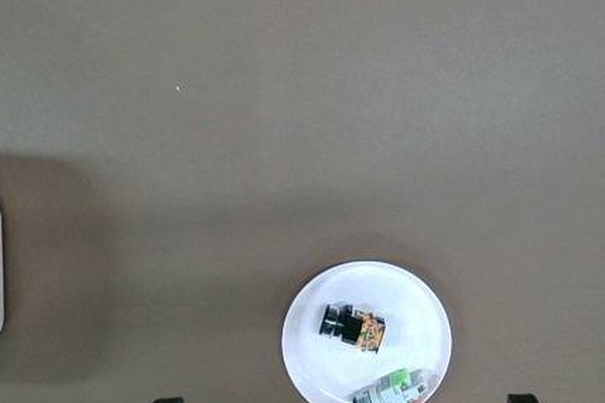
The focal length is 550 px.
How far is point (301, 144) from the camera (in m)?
0.586
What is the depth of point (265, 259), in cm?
60.0
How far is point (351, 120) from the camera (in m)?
0.583
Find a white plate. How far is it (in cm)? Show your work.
Position in the image: (327, 368)
Opposite edges: (282, 342), (450, 342)
Span in the image = 450 - 282 = 168 px
Actual span ≈ 18.4 cm
Depth = focal length × actual span / span in the image = 550 × 18.4 / 168 = 60.2 cm
